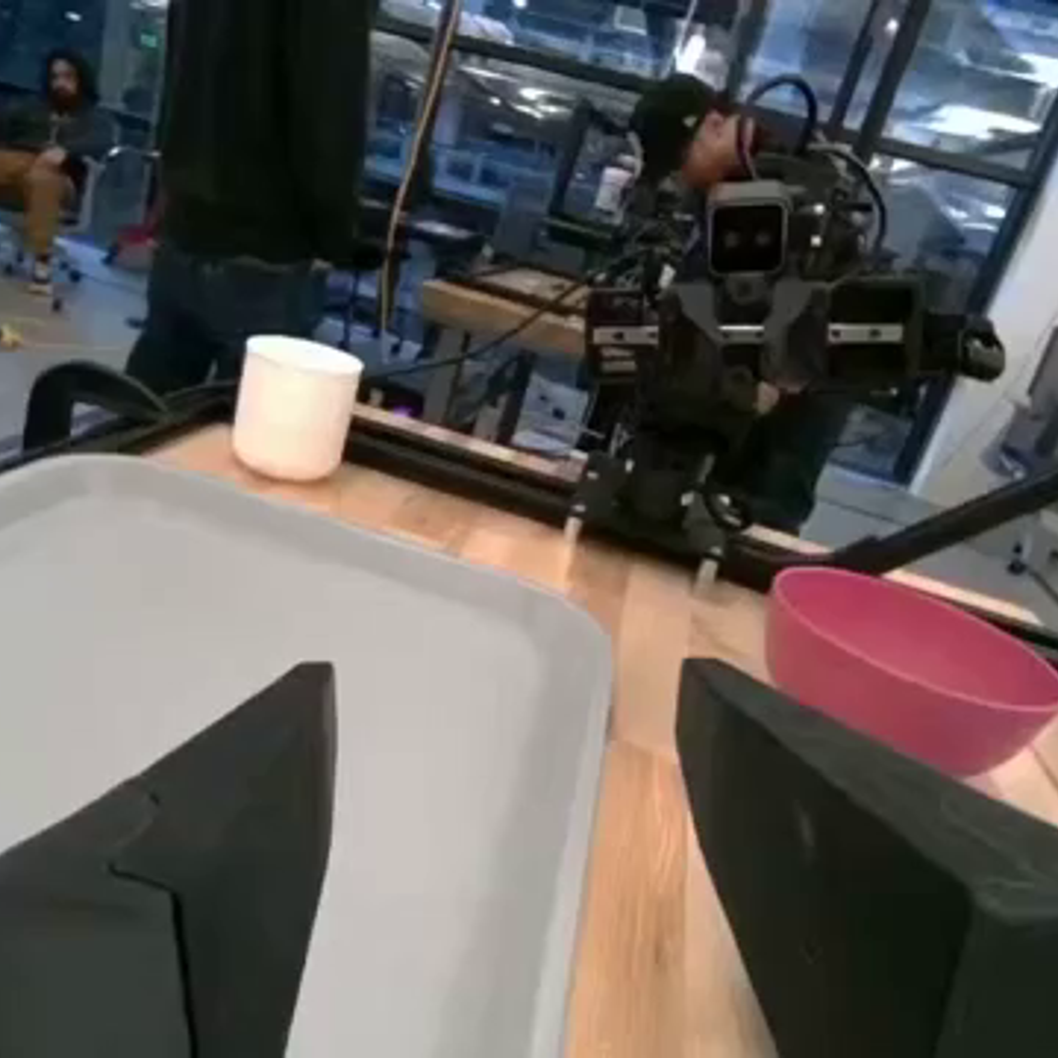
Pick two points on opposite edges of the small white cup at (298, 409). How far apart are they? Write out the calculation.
True span: about 8.2 cm
Endpoints: (240, 398), (349, 420)
Span in the image = sqrt((349 - 240)^2 + (420 - 398)^2) = 111 px
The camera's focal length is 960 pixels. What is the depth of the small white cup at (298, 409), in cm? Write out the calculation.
Distance from the camera = focal length * true span / span in the image = 960 * 8.2 / 111 = 70.9 cm
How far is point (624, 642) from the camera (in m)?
0.586
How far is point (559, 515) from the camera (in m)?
0.760
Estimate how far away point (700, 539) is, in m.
0.731
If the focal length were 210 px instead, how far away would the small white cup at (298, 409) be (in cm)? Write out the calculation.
Distance from the camera = focal length * true span / span in the image = 210 * 8.2 / 111 = 15.5 cm
